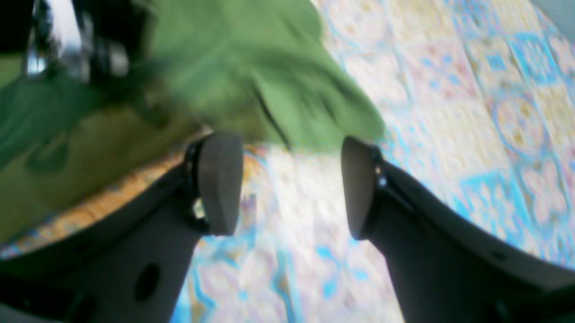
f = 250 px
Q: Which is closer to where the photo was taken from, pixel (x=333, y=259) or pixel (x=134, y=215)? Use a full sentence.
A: For pixel (x=333, y=259) versus pixel (x=134, y=215), closer to the camera is pixel (x=134, y=215).
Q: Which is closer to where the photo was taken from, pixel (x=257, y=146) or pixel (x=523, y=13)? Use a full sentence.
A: For pixel (x=257, y=146) versus pixel (x=523, y=13), closer to the camera is pixel (x=257, y=146).
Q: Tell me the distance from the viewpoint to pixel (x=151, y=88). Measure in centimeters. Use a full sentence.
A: From where the picture was taken, pixel (x=151, y=88) is about 22.3 cm away.
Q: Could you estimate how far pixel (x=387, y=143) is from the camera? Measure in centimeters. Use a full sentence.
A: Along the camera's viewing axis, pixel (x=387, y=143) is 25.0 cm out.
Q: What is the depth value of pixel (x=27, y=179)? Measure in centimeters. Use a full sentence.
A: In this image, the depth of pixel (x=27, y=179) is roughly 19.0 cm.
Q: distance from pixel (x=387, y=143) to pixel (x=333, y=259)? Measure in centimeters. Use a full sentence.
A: The direct distance between pixel (x=387, y=143) and pixel (x=333, y=259) works out to 12.5 cm.
